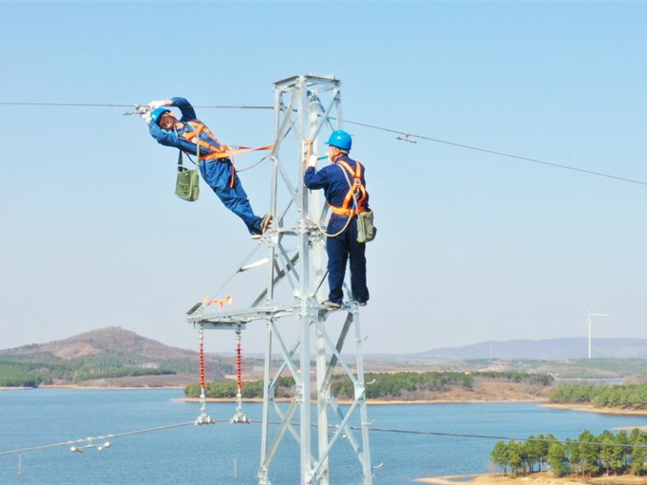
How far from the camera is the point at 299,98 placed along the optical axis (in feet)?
44.7

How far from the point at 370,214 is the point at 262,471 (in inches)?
154

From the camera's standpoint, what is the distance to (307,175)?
538 inches

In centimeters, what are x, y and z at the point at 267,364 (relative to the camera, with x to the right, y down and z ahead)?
(-74, 162, 1463)

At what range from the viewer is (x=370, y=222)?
13.7 meters

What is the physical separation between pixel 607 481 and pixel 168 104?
71.0m

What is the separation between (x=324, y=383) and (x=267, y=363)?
0.80 meters

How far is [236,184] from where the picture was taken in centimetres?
1474

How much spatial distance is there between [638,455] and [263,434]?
68.3 m

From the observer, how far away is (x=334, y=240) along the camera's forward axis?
14.0 metres

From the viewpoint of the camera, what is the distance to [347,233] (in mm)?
13895

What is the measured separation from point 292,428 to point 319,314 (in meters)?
1.77

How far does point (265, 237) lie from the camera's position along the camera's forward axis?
14.2m

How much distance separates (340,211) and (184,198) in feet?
7.29

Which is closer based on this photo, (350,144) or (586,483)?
(350,144)

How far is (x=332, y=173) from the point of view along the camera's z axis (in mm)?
13641

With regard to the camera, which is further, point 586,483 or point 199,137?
point 586,483

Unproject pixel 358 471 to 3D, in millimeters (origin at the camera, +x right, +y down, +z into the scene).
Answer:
(2501, 16290, 78842)

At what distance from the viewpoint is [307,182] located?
13663 mm

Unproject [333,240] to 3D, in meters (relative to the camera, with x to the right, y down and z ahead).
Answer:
(0.13, -0.02, 13.97)

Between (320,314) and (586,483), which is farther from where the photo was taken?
(586,483)
